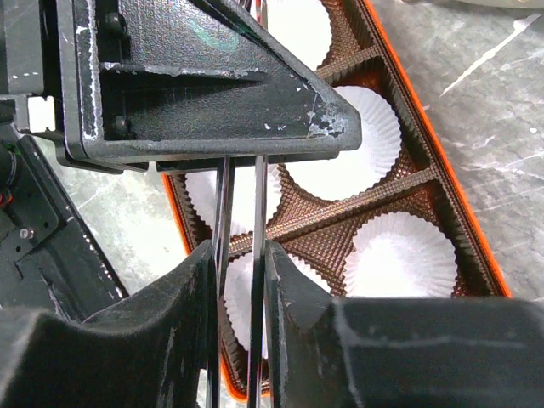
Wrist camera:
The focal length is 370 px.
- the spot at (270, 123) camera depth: 118 mm
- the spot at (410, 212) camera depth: 290 mm
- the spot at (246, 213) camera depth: 312 mm
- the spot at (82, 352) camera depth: 41 mm
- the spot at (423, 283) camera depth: 280 mm
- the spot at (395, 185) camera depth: 267 mm
